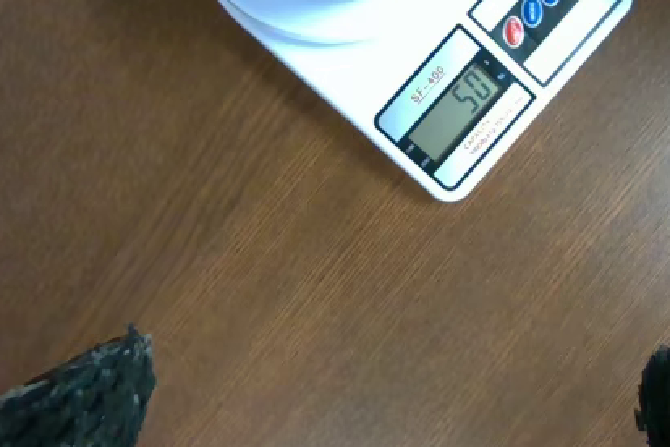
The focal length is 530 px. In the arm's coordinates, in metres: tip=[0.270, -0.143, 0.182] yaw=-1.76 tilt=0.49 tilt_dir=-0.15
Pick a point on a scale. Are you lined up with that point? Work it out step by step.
Scale: at (442, 54)
Where the gripper would land: (411, 261)
Gap right in the picture ≈ 0.015 m
Gap up in the picture ≈ 0.108 m
Picture right, in the arm's axes = (cos(yaw), sin(yaw)) = (cos(-1.76), sin(-1.76)) = (-0.188, -0.982)
Picture up, in the arm's axes = (-sin(yaw), cos(yaw)) = (0.982, -0.188)
Move = gap right × picture right + gap up × picture up = 0.015 × (-0.188, -0.982) + 0.108 × (0.982, -0.188) = (0.103, -0.035) m
New position = tip + move = (0.270, -0.143) + (0.103, -0.035) = (0.373, -0.178) m
Distance to move = √(0.103² + (-0.035)²) = 0.109 m
Lined up (within 0.02 m)? 0.109 ≥ 0.02, so no
